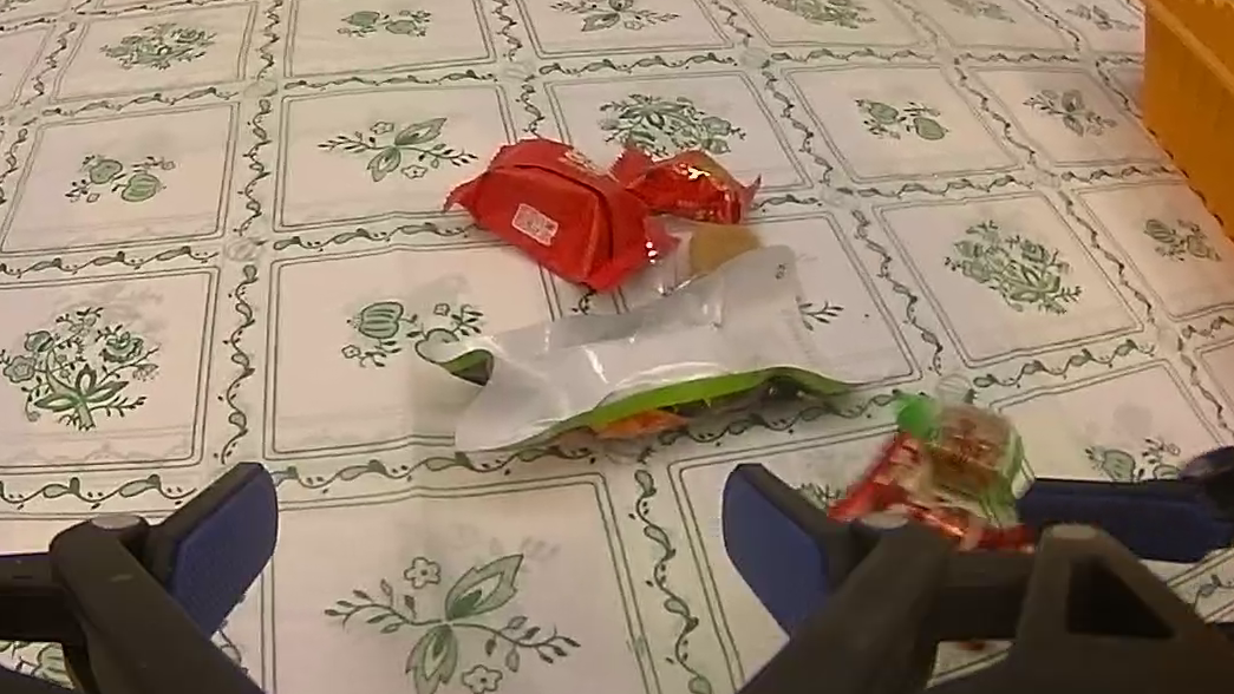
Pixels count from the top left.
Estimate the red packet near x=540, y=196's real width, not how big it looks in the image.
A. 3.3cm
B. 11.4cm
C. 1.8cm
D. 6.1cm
A. 3.3cm
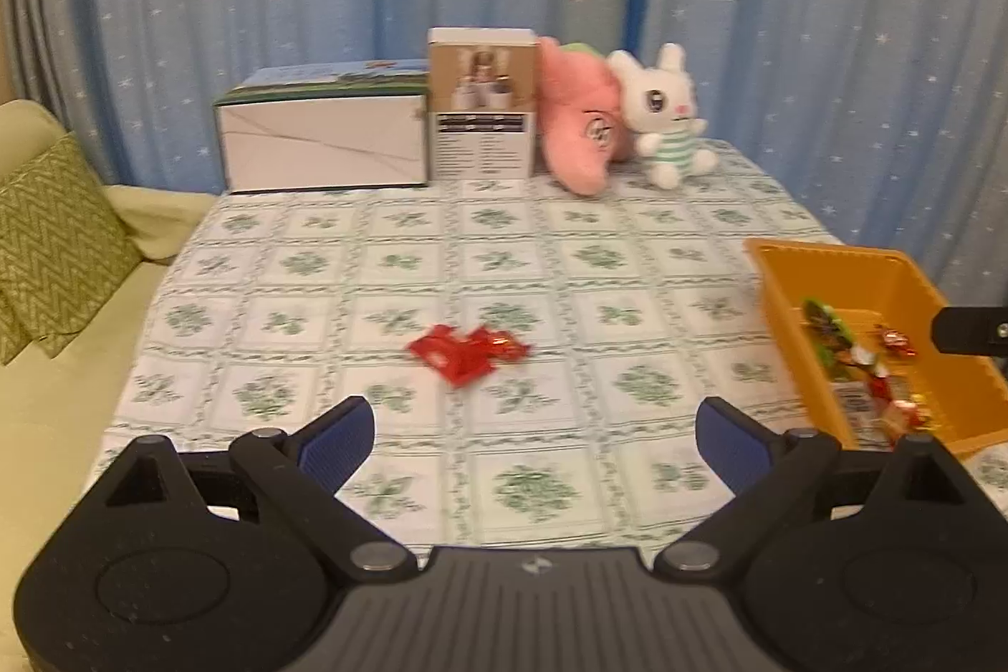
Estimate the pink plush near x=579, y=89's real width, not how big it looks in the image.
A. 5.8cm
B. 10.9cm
B. 10.9cm
